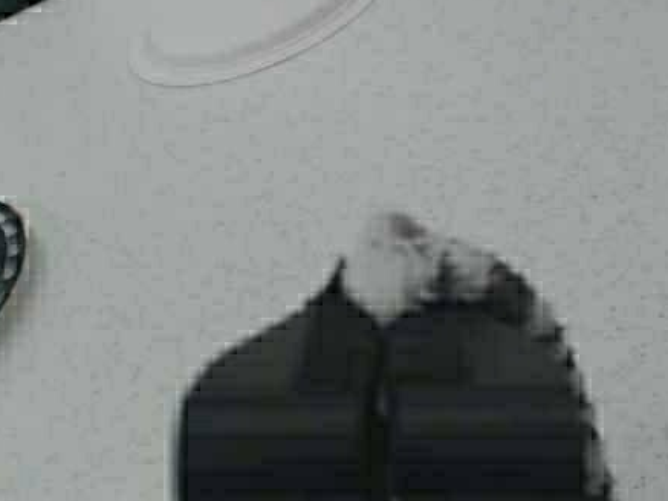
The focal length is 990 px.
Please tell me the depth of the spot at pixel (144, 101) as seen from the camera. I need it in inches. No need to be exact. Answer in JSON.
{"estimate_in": 26}
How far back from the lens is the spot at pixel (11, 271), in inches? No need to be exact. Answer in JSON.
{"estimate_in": 21}
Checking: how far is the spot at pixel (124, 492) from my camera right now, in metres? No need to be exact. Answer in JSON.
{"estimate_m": 0.41}
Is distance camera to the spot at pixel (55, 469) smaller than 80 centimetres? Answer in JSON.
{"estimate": true}
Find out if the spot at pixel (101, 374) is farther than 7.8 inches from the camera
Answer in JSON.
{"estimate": true}
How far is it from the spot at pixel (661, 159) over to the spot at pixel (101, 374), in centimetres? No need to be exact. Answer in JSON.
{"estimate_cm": 28}
